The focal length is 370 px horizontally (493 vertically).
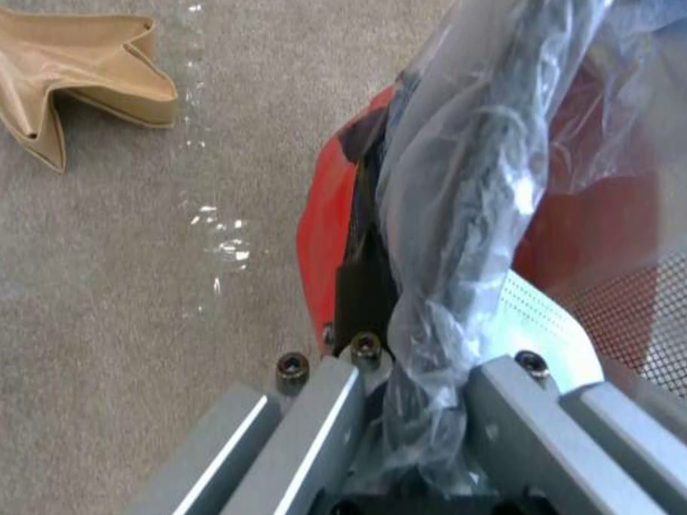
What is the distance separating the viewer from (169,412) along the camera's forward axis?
0.331m

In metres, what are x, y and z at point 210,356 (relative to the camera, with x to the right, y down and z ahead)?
(-0.126, 0.070, 0.351)

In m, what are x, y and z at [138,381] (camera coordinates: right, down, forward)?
(-0.182, 0.083, 0.329)

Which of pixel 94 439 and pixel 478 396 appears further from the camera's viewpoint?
pixel 94 439

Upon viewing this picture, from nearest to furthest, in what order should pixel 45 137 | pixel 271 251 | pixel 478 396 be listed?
1. pixel 478 396
2. pixel 45 137
3. pixel 271 251

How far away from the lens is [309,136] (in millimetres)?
430

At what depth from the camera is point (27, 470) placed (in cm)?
29.8

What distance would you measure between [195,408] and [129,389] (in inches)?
2.27

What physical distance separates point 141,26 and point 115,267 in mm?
162

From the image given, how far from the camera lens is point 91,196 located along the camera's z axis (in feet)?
1.125

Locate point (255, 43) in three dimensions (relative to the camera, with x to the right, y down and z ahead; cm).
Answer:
(-10.2, -18.6, 42.4)

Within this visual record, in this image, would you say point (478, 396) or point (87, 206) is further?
point (87, 206)

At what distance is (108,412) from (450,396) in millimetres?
331

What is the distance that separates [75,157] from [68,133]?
0.019m

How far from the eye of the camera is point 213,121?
394mm

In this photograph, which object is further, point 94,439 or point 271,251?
point 271,251

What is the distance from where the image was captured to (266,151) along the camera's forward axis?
409mm

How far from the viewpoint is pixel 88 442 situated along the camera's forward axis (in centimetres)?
31.2

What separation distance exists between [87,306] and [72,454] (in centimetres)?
9.2

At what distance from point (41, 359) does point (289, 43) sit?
34.4cm

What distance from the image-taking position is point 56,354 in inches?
12.42

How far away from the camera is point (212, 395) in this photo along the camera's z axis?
34.3cm

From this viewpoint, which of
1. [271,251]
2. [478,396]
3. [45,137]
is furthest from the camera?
[271,251]
